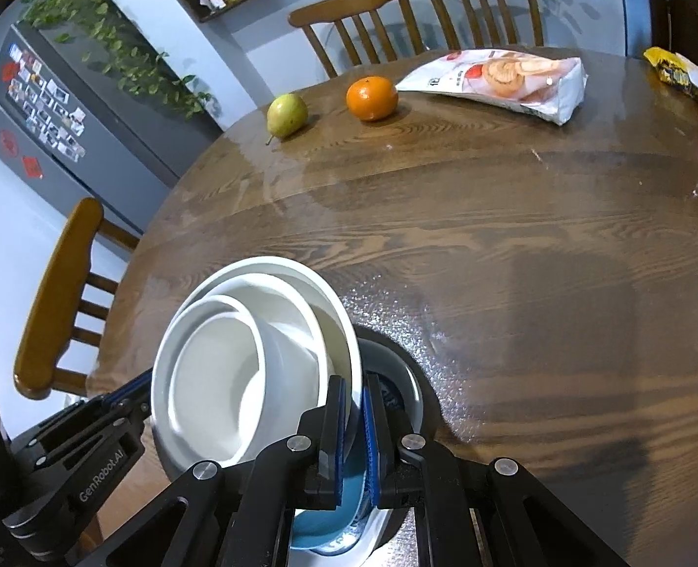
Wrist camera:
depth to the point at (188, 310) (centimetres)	13.7
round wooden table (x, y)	(498, 240)
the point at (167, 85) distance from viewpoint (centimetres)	88.7
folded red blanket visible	0
